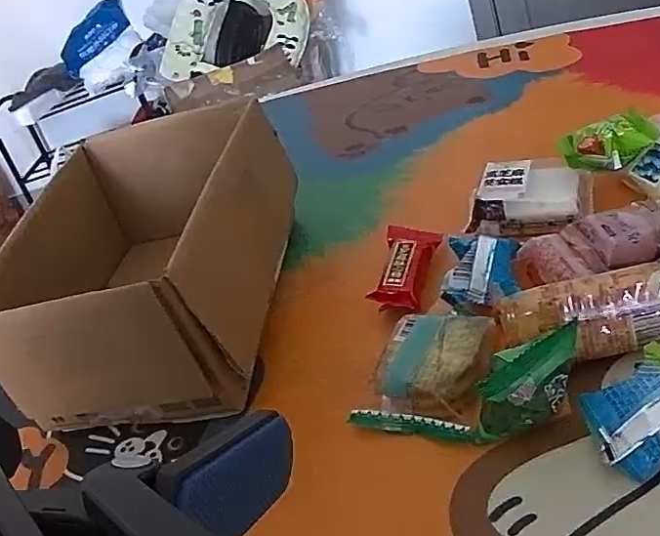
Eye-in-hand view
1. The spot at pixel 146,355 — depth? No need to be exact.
14in
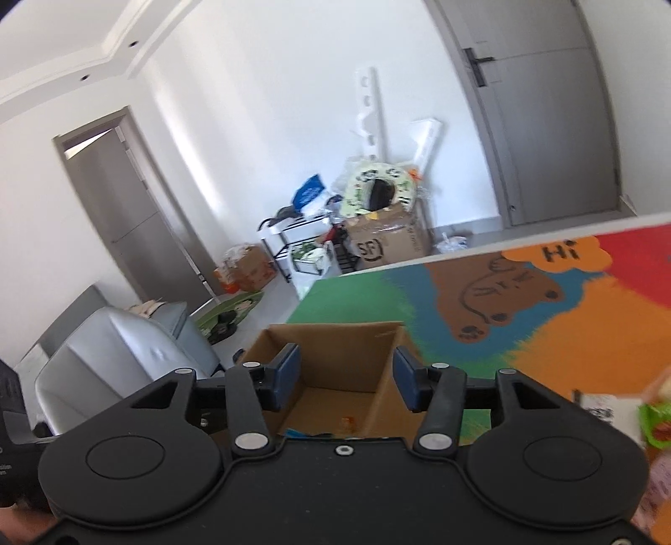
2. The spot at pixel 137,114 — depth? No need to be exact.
80in
